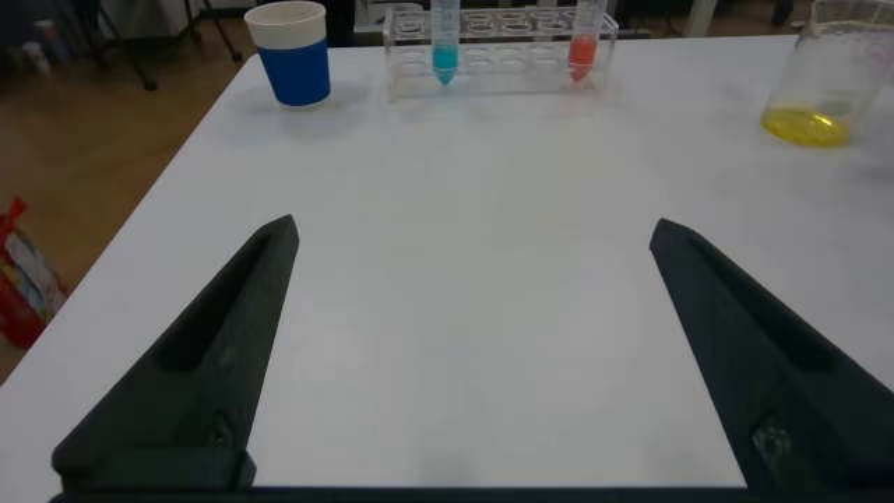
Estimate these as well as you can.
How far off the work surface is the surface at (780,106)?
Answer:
~1.1in
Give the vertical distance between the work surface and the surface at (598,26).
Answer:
~2.7in
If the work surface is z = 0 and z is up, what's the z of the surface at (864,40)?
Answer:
~3.7in
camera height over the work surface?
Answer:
~8.9in
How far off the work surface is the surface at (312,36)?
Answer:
~2.9in
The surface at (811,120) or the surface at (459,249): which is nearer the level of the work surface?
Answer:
The surface at (459,249)
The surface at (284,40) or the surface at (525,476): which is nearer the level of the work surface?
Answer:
The surface at (525,476)
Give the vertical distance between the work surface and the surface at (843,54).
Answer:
~3.2in
